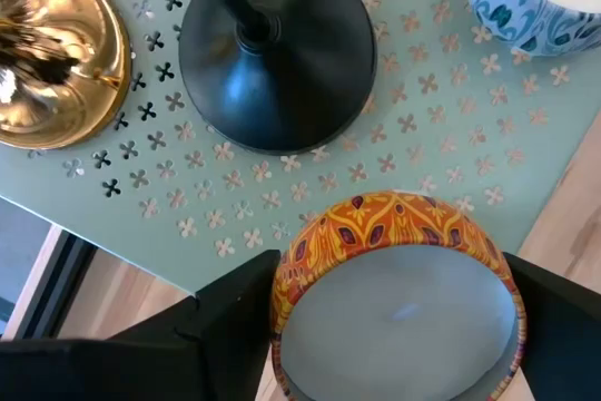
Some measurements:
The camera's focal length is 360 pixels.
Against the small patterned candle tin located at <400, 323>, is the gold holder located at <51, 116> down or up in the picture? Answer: up
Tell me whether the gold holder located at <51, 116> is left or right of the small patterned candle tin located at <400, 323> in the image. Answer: left
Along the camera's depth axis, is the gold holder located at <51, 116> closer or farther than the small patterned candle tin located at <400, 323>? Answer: farther
